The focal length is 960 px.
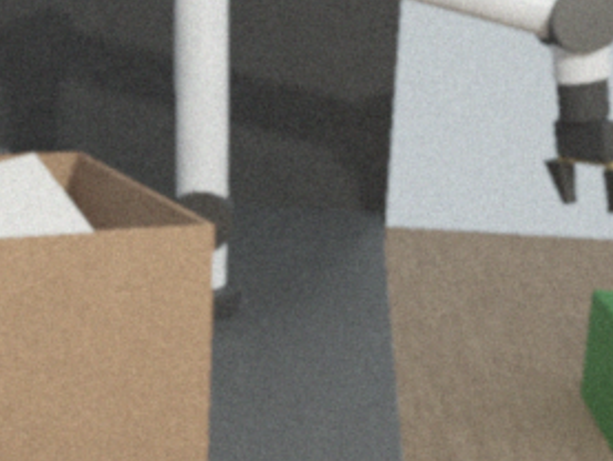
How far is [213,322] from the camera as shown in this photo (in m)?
1.182

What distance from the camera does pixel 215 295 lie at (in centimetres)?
118.3

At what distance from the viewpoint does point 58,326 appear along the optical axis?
66.4 centimetres

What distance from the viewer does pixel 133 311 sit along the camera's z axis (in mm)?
689

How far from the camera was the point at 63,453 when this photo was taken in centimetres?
68.6

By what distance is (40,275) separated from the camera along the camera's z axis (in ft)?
2.131

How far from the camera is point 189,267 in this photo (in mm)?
702

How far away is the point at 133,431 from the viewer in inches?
27.94

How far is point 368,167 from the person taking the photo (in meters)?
1.888
